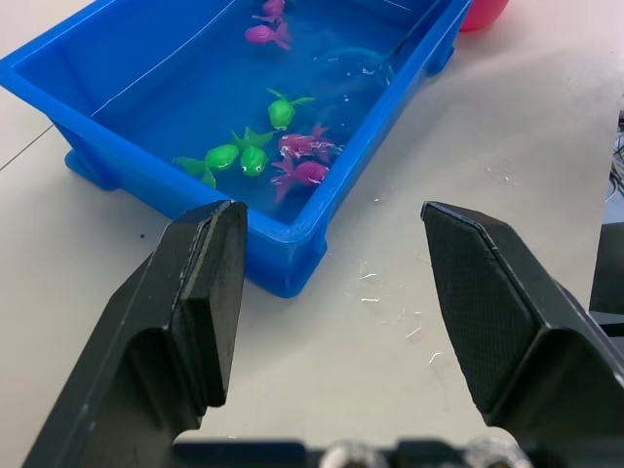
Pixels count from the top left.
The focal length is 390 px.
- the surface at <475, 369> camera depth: 7 centimetres.
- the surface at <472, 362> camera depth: 7 centimetres.
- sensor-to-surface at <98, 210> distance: 23 centimetres.
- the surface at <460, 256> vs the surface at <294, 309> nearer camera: The surface at <460, 256>.
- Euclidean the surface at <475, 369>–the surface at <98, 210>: 23 centimetres.
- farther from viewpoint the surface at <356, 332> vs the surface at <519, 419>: The surface at <356, 332>.
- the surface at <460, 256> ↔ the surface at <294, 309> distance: 16 centimetres.
